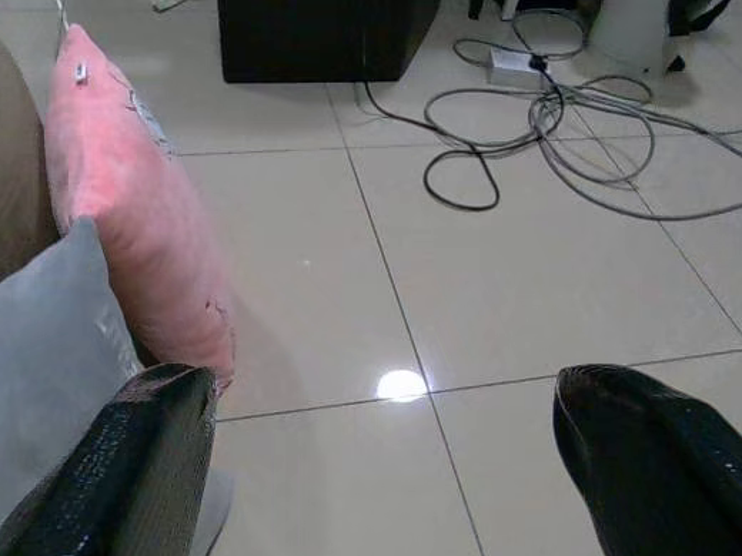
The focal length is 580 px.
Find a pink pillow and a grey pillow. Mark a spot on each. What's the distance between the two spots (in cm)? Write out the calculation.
Pink pillow: at (134, 213), depth ≈ 48.9 cm
Grey pillow: at (0, 414), depth ≈ 34.8 cm
Offset in the image plane ≈ 15.4 cm
Depth offset = 48.9 − 34.8 = 14.1 cm
Distance = √(offset in the image plane² + depth offset²) = √(15.4² + 14.1²) = 20.9 cm
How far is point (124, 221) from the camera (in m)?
0.48
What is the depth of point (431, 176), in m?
1.04
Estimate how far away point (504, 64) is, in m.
1.23
